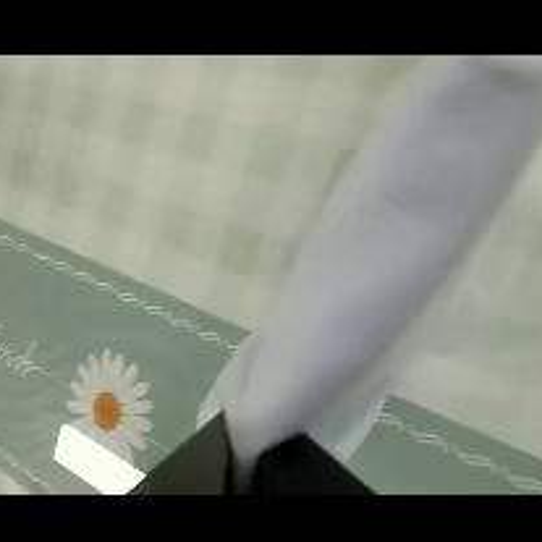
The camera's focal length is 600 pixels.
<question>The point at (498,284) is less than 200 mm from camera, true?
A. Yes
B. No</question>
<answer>B.</answer>
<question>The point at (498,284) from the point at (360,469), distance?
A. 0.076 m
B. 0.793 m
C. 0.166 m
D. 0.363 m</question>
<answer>C.</answer>
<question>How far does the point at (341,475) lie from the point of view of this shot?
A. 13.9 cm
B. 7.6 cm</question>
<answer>A.</answer>
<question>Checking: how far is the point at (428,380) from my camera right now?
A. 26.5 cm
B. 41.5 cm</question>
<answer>B.</answer>
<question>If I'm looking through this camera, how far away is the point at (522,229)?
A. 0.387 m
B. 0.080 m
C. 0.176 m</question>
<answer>A.</answer>
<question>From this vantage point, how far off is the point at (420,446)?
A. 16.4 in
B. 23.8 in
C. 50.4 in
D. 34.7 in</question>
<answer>A.</answer>
